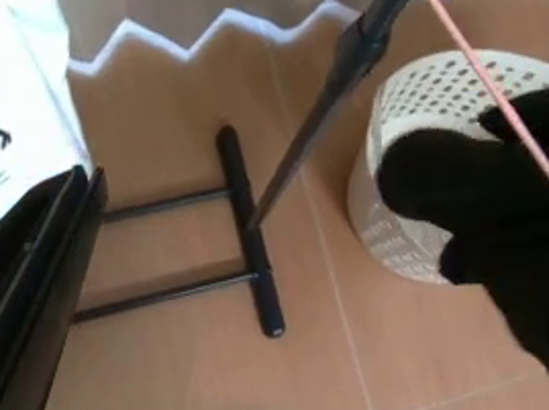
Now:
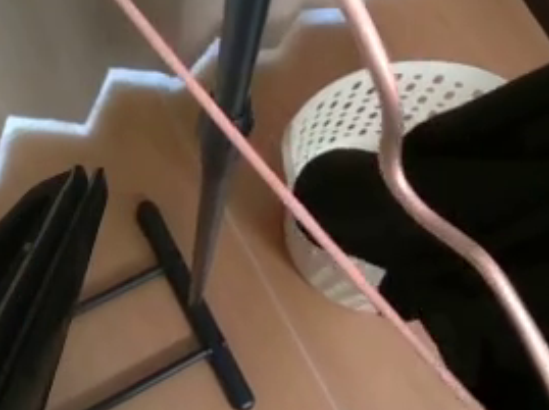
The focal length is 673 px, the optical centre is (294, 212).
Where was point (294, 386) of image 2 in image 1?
[323, 328]
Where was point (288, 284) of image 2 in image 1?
[340, 236]
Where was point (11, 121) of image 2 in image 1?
[125, 24]
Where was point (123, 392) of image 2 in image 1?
[170, 293]
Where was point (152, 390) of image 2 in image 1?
[195, 298]
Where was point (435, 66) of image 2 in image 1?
[529, 63]
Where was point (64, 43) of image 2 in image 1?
out of view
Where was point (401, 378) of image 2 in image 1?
[421, 346]
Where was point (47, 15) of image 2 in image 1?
out of view
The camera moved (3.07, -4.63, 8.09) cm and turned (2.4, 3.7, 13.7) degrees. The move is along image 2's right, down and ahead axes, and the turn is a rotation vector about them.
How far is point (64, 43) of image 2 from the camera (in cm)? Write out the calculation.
Same point in image 1: out of view, so can't triangulate
Depth ≈ 100.1 cm
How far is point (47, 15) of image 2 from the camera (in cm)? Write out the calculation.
Same point in image 1: out of view, so can't triangulate
Depth ≈ 91.5 cm
